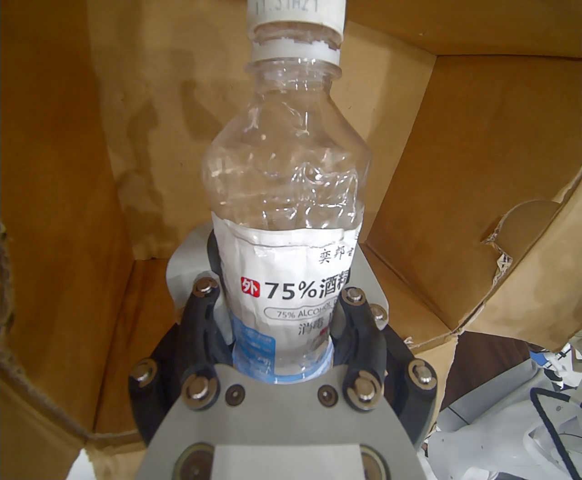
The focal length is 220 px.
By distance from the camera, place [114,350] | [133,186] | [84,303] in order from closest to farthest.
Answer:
[84,303]
[114,350]
[133,186]

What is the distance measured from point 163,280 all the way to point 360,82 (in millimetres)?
264

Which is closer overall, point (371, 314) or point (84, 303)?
point (371, 314)

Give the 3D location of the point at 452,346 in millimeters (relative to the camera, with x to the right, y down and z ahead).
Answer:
(168, 104, 205)

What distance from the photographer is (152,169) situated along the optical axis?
0.597 ft

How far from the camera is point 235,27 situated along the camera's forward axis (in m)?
0.147

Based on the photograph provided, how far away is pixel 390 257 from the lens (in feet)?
0.909

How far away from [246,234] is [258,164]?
21 millimetres

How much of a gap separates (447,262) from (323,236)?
21.0 cm

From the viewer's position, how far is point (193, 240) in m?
0.106

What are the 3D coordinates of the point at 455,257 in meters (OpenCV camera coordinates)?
(0.166, 0.015, 0.203)

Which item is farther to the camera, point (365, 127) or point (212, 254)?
point (365, 127)

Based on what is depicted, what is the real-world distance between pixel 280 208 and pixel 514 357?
793mm

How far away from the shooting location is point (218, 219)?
0.241 feet

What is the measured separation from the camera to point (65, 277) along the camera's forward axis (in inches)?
4.06

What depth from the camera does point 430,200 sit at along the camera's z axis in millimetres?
226

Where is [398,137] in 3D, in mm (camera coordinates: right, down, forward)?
(133, -120, 244)

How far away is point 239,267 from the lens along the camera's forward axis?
0.075 m

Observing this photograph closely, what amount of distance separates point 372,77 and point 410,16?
0.211 ft

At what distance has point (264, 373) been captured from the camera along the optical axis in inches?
3.86

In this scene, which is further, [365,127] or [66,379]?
[365,127]

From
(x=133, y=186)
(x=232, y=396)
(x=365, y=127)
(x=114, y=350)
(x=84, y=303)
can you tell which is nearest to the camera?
(x=232, y=396)

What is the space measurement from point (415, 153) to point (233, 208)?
256mm
